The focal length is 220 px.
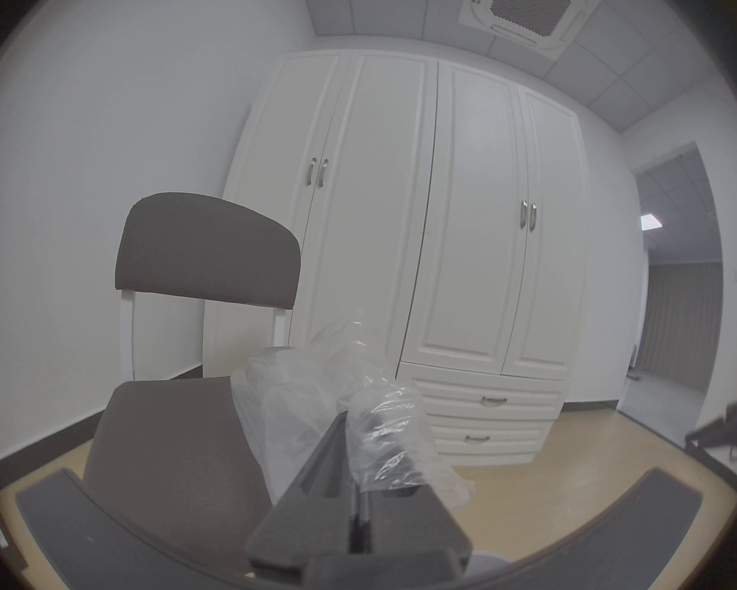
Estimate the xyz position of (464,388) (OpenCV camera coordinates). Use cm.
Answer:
(35.4, 33.7, 70.7)

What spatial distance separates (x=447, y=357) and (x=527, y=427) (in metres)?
0.543

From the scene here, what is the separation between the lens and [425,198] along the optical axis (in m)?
0.699

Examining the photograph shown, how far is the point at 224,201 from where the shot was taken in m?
0.368

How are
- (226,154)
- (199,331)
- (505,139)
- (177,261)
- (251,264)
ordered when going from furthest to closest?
(199,331) → (226,154) → (505,139) → (251,264) → (177,261)

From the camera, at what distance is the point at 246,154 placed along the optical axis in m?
0.712

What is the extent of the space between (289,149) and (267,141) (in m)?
0.120

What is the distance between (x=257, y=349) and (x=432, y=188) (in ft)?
2.826

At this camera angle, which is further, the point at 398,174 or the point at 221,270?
the point at 398,174

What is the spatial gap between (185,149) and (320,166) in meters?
0.617

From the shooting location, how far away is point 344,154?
2.299ft

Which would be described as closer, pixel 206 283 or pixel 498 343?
pixel 206 283

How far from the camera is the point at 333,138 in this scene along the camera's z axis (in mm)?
699

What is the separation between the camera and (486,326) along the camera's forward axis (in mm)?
708

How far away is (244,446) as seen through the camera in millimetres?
221

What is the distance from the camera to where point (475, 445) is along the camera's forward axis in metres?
0.721

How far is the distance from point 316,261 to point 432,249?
0.392 meters

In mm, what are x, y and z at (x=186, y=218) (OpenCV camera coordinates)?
(-337, -148, 311)

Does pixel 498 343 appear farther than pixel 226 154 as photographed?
No

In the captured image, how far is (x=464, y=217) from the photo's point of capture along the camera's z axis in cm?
69.7

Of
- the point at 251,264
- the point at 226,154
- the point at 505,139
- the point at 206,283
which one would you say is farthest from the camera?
the point at 226,154

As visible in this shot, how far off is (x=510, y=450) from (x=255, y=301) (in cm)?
114.6

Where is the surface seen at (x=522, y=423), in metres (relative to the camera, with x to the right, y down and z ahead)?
(0.662, 0.531, 0.706)
